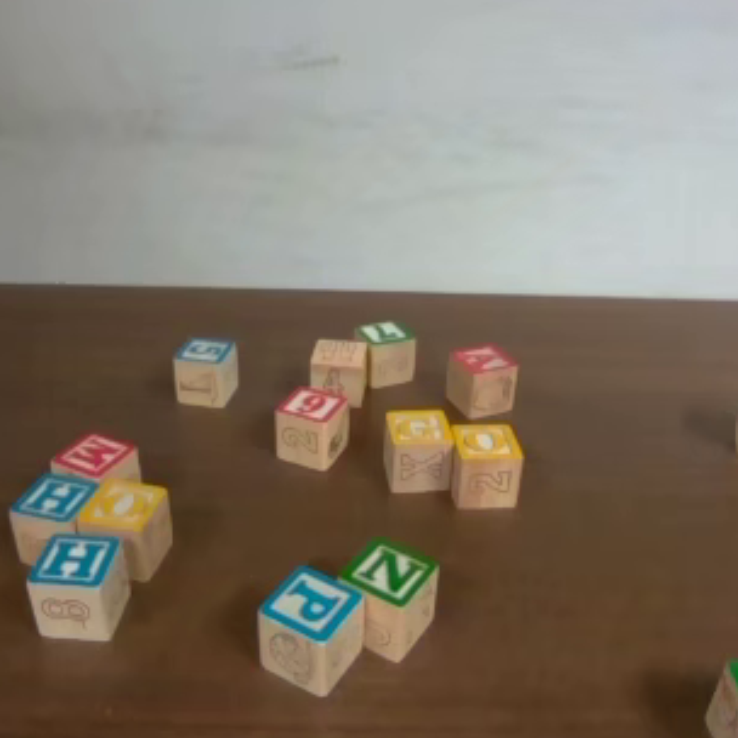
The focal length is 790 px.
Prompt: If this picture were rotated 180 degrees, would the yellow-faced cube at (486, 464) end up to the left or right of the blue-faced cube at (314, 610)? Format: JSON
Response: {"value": "left"}

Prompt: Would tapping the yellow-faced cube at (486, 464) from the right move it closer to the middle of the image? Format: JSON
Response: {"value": "yes"}

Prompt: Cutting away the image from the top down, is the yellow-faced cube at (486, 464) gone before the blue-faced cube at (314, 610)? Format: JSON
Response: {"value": "yes"}

